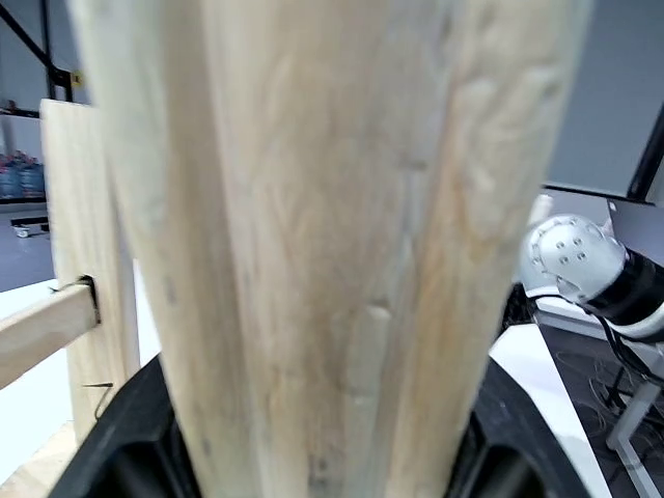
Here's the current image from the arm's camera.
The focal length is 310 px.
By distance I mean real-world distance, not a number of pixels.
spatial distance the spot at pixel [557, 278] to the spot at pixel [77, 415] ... 34.4 centimeters
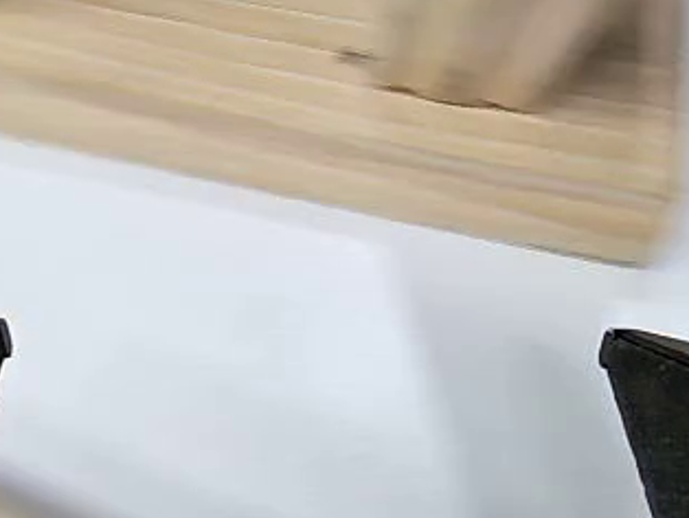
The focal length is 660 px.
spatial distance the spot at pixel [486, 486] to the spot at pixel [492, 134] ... 7.2 centimeters
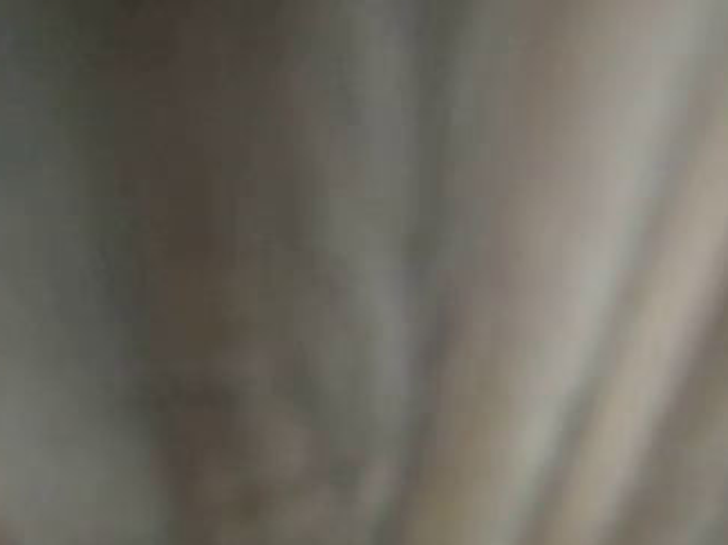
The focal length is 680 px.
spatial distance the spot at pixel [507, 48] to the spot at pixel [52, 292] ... 2.8 centimeters
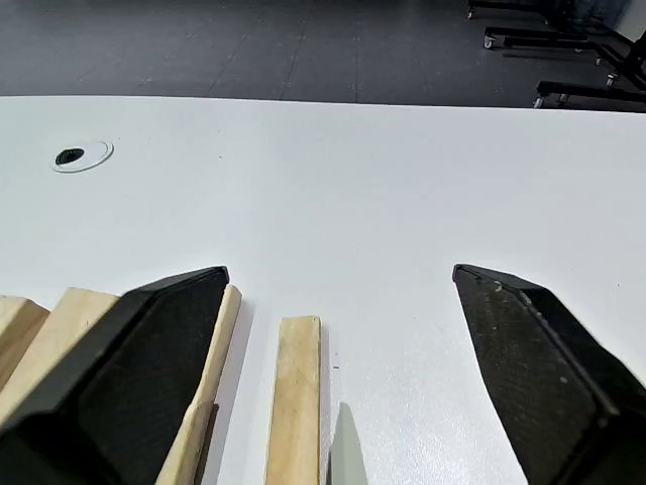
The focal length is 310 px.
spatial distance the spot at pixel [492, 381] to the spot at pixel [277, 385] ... 13.7 centimeters
